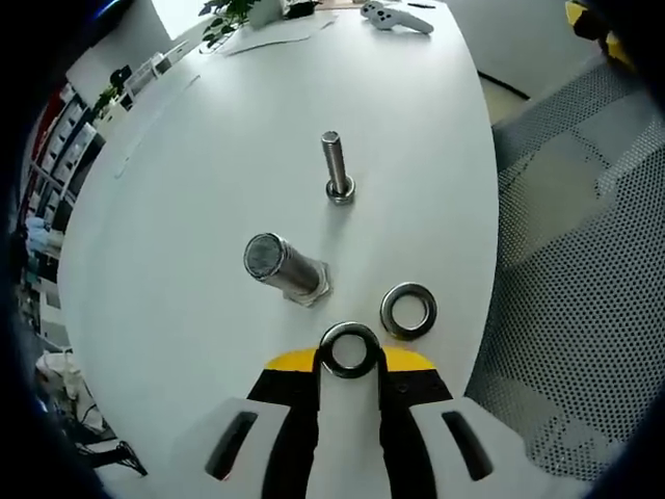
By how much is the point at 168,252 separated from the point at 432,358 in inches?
9.41

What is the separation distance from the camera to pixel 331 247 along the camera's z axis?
14.7 cm

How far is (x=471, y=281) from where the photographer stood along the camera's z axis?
0.434 ft

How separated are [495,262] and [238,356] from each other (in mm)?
197

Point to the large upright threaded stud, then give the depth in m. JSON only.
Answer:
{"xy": [283, 267], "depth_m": 0.079}

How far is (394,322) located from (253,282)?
9.9cm

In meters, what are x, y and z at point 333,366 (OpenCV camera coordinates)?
(-0.008, 0.070, 0.123)

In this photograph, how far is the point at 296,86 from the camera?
210 millimetres

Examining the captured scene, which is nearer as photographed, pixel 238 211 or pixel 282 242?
pixel 282 242

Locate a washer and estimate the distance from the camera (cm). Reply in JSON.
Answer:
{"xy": [349, 349], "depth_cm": 12.8}

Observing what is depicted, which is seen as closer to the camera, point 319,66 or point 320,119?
point 320,119

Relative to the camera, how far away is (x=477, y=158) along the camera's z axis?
0.159 metres

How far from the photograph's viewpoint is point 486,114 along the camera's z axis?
0.177 metres

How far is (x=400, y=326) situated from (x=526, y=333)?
0.101 m

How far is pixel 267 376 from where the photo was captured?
0.242 ft

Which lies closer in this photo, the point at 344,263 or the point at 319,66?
the point at 344,263

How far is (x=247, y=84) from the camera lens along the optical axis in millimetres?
231

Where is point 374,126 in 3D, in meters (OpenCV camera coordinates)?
(0.026, -0.115, 0.176)

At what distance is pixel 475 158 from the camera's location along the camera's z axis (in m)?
0.159
